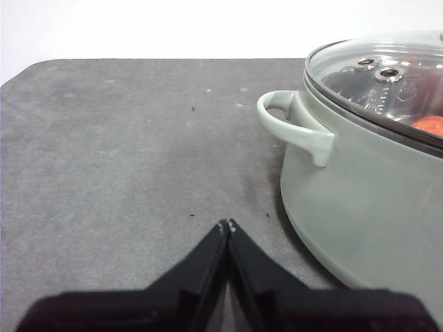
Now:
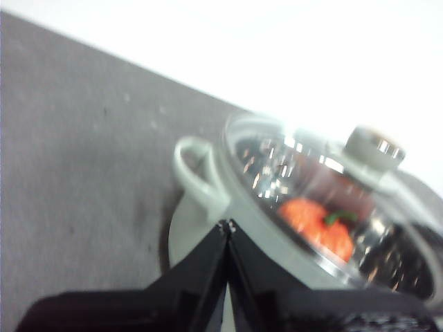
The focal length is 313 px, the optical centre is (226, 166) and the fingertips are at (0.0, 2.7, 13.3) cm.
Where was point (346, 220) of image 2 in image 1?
out of view
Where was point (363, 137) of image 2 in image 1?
out of view
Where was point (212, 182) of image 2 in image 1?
[308, 123]
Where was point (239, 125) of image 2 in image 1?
[320, 57]
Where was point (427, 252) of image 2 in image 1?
out of view
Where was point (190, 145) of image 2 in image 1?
[272, 96]
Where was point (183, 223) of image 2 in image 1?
[291, 180]
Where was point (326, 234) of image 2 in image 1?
out of view
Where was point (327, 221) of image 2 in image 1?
out of view
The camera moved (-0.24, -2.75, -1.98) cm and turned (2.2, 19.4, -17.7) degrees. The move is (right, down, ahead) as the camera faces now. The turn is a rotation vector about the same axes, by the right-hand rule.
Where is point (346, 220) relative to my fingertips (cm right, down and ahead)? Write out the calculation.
In image 1: out of view, so can't triangulate
Depth by eye ≈ 33.0 cm
Right of the camera ≈ 12.5 cm
Down from the camera ≈ 5.6 cm
From the fingertips = (right, down, depth) − fingertips = (12.5, 5.6, 33.0) − (0.0, 2.7, 13.3) = (12.5, 2.9, 19.7) cm
If I closed now, would that point be between the fingertips? no
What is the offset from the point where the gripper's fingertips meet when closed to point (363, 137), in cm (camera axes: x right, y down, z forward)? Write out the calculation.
In image 1: out of view, so can't triangulate
Depth by eye ≈ 25.4 cm
Right of the camera = (x − centre x) × depth ÷ focal length = (363 − 226) × 25.4 ÷ 313 = 11.1 cm
Down from the camera = (y − centre y) × depth ÷ focal length = (137 − 166) × 25.4 ÷ 313 = -2.4 cm
From the fingertips = (right, down, depth) − fingertips = (11.1, -2.4, 25.4) − (0.0, 2.7, 13.3) = (11.1, -5.1, 12.1) cm
If I closed now, would that point be between the fingertips? no
